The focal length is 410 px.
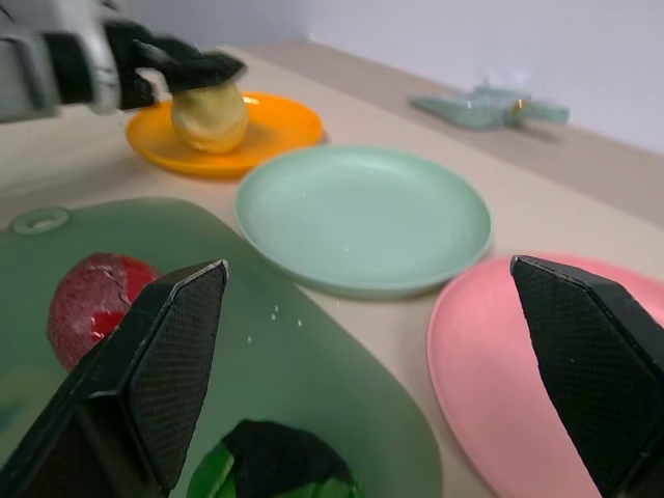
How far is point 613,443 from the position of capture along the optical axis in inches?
2.60

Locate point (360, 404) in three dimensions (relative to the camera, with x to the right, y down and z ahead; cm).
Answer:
(1.6, 7.5, 19.6)

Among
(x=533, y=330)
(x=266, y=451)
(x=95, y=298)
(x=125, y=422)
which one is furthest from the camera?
(x=95, y=298)

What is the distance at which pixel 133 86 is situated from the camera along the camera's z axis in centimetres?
30.1

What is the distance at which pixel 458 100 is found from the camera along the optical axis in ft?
1.718

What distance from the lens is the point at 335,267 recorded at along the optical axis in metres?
0.272

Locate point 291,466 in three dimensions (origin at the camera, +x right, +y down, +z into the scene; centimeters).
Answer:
(-1.1, 6.7, 12.5)

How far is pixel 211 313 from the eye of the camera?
0.289 feet

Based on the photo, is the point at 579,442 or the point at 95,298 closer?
the point at 579,442

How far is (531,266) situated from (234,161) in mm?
336

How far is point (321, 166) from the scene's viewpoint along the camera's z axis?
37.4 centimetres

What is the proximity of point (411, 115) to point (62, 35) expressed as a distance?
38.8 centimetres

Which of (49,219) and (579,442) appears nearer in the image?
(579,442)

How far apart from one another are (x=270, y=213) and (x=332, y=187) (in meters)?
0.068

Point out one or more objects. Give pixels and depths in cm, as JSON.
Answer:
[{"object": "yellow pear", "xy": [210, 116], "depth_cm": 36.5}]

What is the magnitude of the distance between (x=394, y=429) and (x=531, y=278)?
0.123 meters

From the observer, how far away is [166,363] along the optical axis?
67mm

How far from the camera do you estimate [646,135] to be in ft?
1.623
